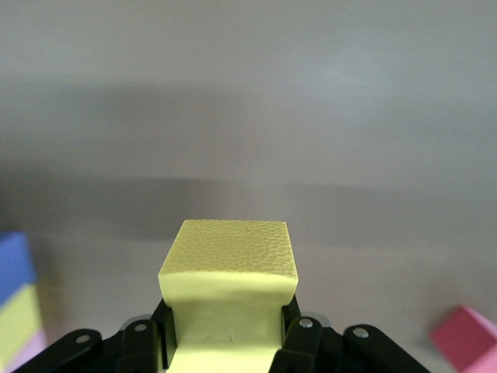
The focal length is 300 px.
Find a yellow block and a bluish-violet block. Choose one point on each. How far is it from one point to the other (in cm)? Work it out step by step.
Yellow block: pixel (228, 279), depth ≈ 12.4 cm
Bluish-violet block: pixel (18, 272), depth ≈ 30.1 cm
Gap across the image ≈ 23.1 cm
Depth gap = 30.1 − 12.4 = 17.7 cm
Distance = √(gap across the image² + depth gap²) = √(23.1² + 17.7²) = 29.1 cm
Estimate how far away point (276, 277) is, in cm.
12.5
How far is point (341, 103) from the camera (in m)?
0.284
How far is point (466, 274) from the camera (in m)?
0.347
